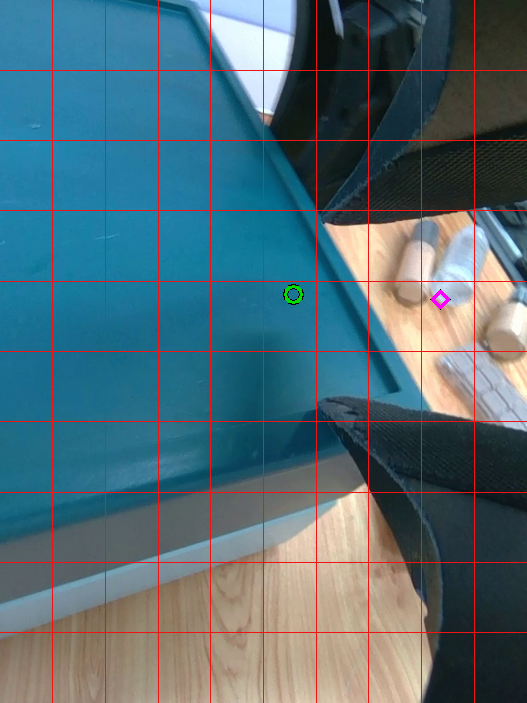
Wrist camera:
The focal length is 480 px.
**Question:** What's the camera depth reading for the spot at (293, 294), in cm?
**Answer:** 18.3

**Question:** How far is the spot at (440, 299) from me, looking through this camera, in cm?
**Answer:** 46.8

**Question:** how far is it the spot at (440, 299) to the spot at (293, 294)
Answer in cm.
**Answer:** 33.1

